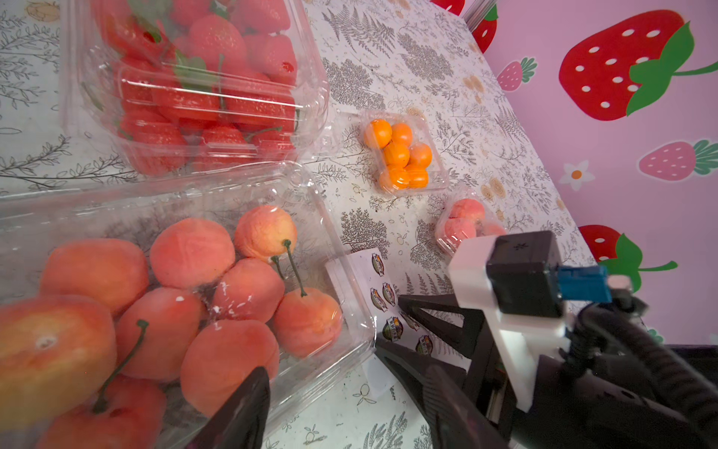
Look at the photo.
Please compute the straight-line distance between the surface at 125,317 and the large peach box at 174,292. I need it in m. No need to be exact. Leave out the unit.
0.02
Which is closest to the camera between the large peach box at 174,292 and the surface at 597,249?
large peach box at 174,292
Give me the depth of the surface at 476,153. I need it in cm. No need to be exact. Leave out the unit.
44
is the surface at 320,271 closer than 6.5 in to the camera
No.
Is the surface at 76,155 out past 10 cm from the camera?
Yes.
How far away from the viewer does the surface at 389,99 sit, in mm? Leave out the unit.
368
